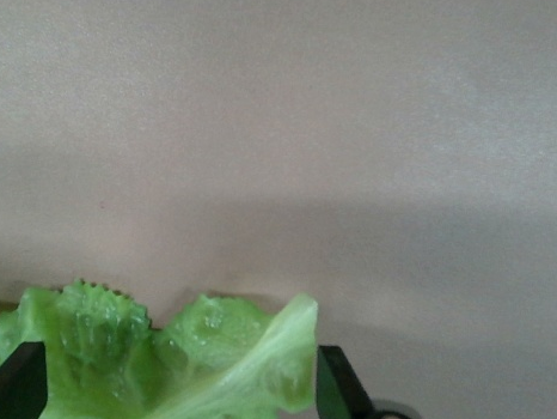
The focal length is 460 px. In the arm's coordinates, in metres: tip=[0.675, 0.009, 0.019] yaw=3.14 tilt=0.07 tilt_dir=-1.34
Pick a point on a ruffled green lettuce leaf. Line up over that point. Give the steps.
Ruffled green lettuce leaf: pixel (142, 378)
Going straight down, the gripper lands at: (186, 351)
Error right in the picture ≈ -0.016 m
Error up in the picture ≈ -0.011 m
Picture right, in the arm's axes = (cos(yaw), sin(yaw)) = (cos(3.14), sin(3.14)) = (-1.000, 0.002)
Picture up, in the arm's axes = (-sin(yaw), cos(yaw)) = (-0.002, -1.000)
Move = error right · picture right + error up · picture up = -0.016 · (-1.000, 0.002) + (-0.011) · (-0.002, -1.000) = (0.016, 0.011) m
New position = tip + move = (0.675, 0.009) + (0.016, 0.011) = (0.691, 0.020) m
Length of the move = √(0.016² + 0.011²) = 0.019 m
Already lined up (within 0.02 m)? 0.019 < 0.02, so yes
